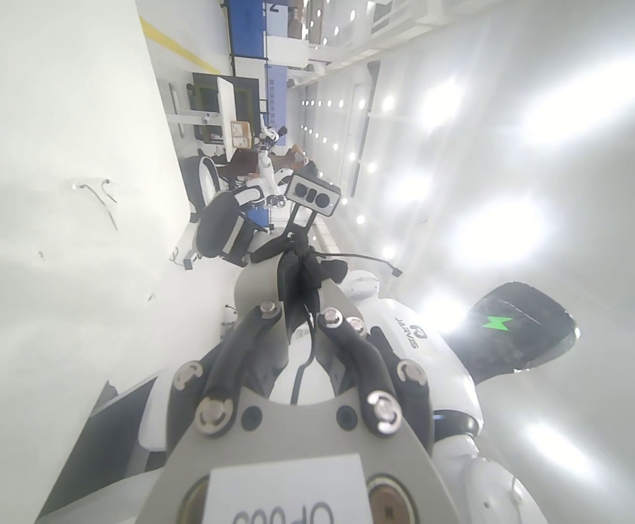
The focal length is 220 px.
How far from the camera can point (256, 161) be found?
2.352 metres

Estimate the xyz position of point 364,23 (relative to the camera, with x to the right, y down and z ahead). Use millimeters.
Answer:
(1368, -5502, 5138)

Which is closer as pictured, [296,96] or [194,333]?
[194,333]

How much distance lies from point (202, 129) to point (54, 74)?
9.650 feet

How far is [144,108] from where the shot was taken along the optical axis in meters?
0.490

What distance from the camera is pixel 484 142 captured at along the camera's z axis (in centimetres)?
362.2

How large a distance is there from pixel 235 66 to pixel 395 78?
3.491 metres

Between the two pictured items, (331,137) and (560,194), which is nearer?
(560,194)

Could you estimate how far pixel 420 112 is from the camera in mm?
4499

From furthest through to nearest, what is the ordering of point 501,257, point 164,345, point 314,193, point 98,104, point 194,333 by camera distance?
point 501,257 → point 194,333 → point 164,345 → point 98,104 → point 314,193

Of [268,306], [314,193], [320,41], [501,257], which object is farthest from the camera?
[320,41]

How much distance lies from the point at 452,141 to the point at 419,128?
830 mm

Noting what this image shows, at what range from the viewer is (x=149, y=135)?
509 mm

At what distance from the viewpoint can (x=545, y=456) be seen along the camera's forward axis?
289.6 centimetres

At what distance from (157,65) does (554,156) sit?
4.775 meters

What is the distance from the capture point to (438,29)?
13.727 ft

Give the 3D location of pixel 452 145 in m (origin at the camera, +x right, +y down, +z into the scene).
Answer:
(2.675, -2.083, 4.024)

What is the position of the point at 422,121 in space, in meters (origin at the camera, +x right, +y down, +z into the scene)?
(2.375, -2.808, 4.476)

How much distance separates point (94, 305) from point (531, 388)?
4688 mm

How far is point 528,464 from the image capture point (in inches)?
119.09

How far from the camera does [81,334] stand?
0.304 meters

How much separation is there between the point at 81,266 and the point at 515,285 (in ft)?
2.735

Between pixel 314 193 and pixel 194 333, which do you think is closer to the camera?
pixel 314 193
